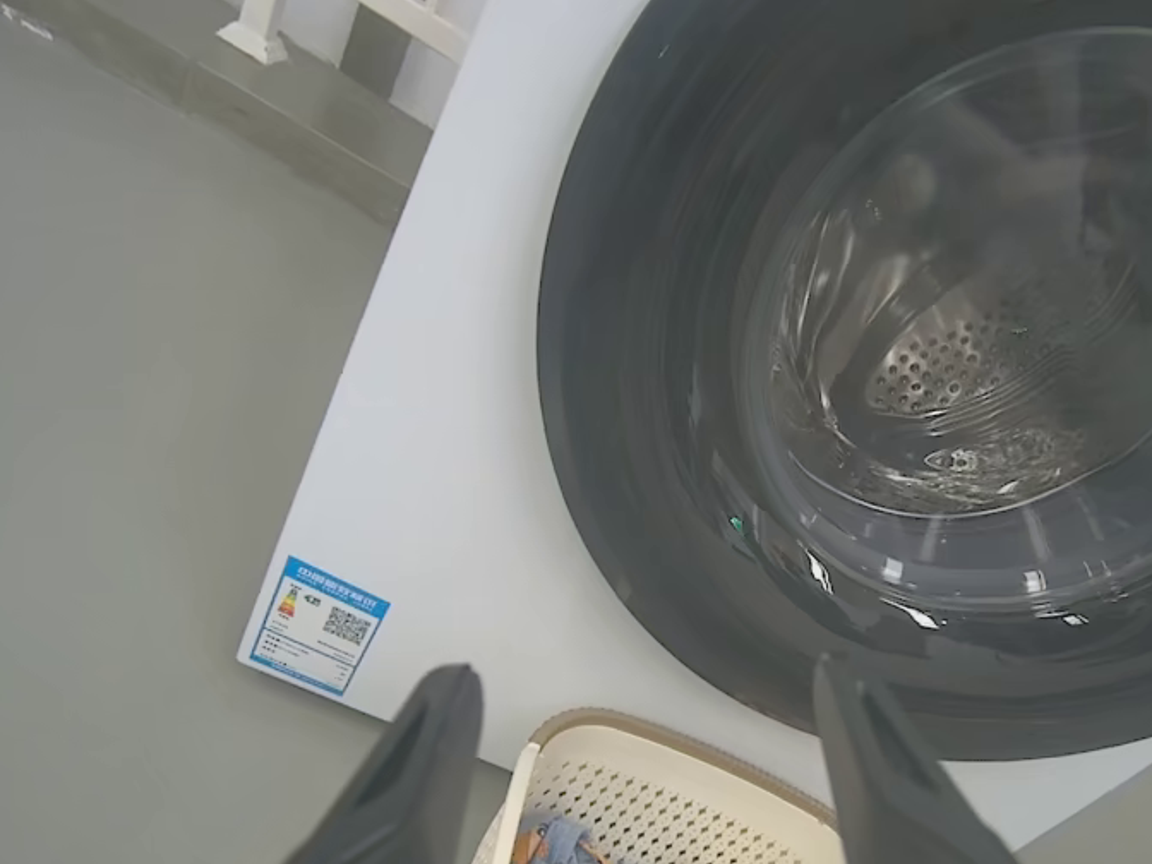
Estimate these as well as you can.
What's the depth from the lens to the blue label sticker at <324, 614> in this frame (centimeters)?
Estimated at 51.3 centimeters.
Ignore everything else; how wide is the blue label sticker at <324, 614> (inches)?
I'd say 2.6 inches.
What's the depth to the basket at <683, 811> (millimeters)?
590 millimeters, roughly.
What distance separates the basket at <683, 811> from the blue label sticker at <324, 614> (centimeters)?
It comes to 27.3 centimeters.
